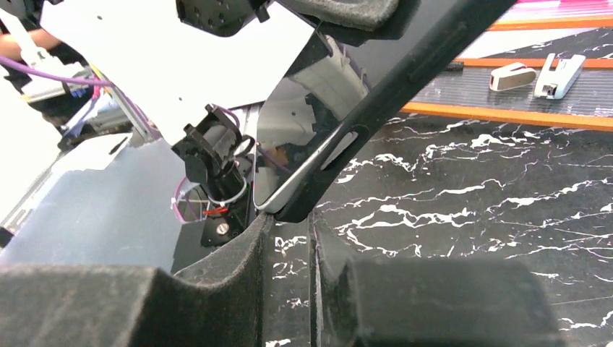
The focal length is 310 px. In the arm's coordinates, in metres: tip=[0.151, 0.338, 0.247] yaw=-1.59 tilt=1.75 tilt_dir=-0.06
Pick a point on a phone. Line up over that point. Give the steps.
Phone: at (348, 86)
Going straight down, the gripper lands at: (290, 213)
Gap right in the picture ≈ 0.036 m
Gap up in the picture ≈ -0.007 m (measured in the arm's xy plane; from this camera angle, the point appears above the landing spot)
Picture right, in the arm's axes = (cos(yaw), sin(yaw)) = (cos(-1.59), sin(-1.59)) = (-0.019, -1.000)
Picture up, in the arm's axes = (-sin(yaw), cos(yaw)) = (1.000, -0.019)
Move = gap right × picture right + gap up × picture up = 0.036 × (-0.019, -1.000) + (-0.007) × (1.000, -0.019) = (-0.008, -0.036) m
New position = tip + move = (0.151, 0.338) + (-0.008, -0.036) = (0.143, 0.302) m
Distance to move = √((-0.008)² + (-0.036)²) = 0.037 m
Lined up before the move (within 0.02 m)? 0.037 ≥ 0.02, so no
